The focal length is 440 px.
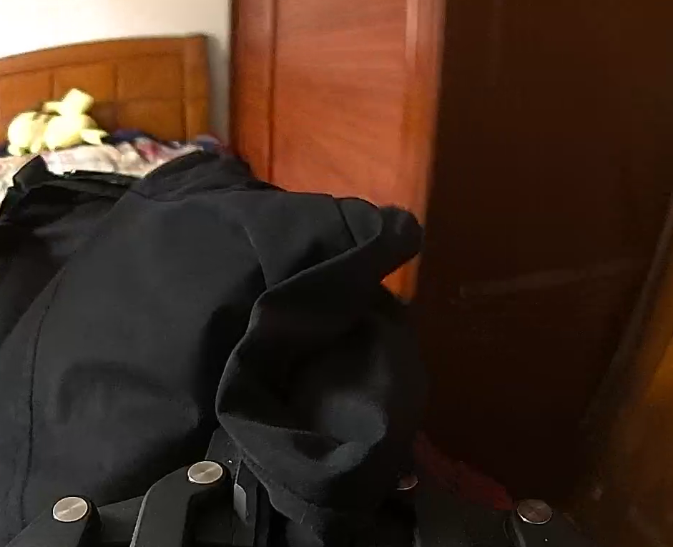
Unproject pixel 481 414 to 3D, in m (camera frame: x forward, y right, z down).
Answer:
(0.614, 0.221, 0.210)

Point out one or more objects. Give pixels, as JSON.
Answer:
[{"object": "dark garment", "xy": [140, 345]}]

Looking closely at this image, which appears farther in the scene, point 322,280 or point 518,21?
point 518,21

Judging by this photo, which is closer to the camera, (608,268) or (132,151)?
(608,268)

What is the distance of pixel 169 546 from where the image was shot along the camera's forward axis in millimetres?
61

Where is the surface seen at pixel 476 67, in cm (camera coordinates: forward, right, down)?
(37.4, 13.7, -19.5)

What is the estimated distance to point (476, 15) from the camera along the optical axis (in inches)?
13.76

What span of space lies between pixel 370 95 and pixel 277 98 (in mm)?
517

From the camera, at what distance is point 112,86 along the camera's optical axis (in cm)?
167.3

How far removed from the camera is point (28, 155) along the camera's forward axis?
143.7cm

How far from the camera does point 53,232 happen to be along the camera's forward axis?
235 mm

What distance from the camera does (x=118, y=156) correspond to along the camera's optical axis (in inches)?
59.03

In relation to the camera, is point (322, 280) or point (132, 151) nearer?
point (322, 280)

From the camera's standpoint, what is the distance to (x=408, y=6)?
14.92 inches

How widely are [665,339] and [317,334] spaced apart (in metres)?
0.805

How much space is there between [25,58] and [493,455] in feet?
7.517

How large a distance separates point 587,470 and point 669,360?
1.076ft

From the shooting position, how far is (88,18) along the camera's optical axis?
1558mm
